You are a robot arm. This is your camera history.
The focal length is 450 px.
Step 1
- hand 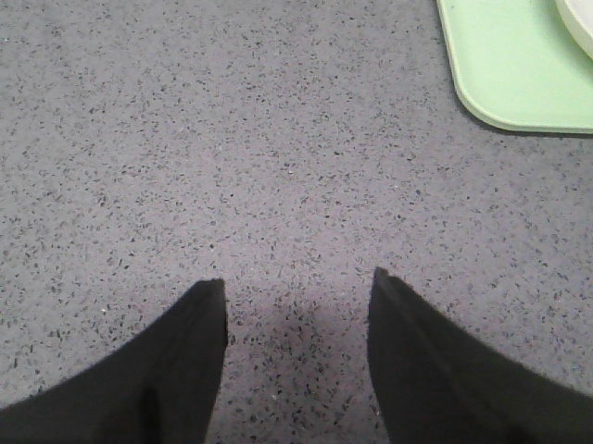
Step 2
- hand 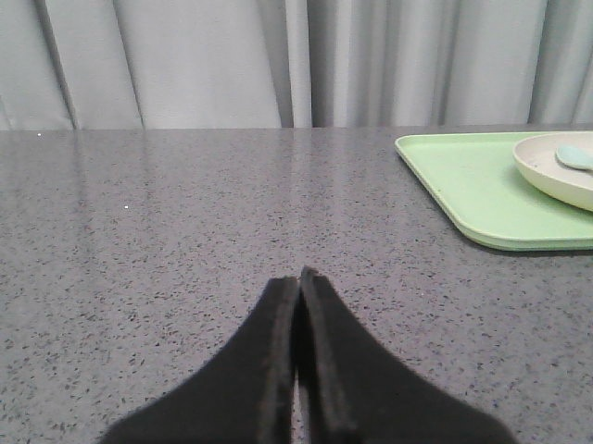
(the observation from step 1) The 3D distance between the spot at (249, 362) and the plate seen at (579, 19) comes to 29.7 centimetres.
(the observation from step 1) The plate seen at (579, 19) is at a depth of 29.9 centimetres.
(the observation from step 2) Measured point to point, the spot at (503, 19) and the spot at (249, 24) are 32.7 centimetres apart.
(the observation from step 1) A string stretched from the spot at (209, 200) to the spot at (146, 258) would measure 4.5 centimetres.
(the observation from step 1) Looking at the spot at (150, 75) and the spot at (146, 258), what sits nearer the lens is the spot at (146, 258).
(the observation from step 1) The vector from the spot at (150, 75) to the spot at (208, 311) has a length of 22.9 centimetres.
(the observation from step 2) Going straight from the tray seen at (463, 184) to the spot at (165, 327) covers 30.1 centimetres.
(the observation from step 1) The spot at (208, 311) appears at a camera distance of 10.1 centimetres.
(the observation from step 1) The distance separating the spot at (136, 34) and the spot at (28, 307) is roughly 18.5 centimetres.
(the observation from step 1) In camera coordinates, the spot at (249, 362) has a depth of 21.5 centimetres.
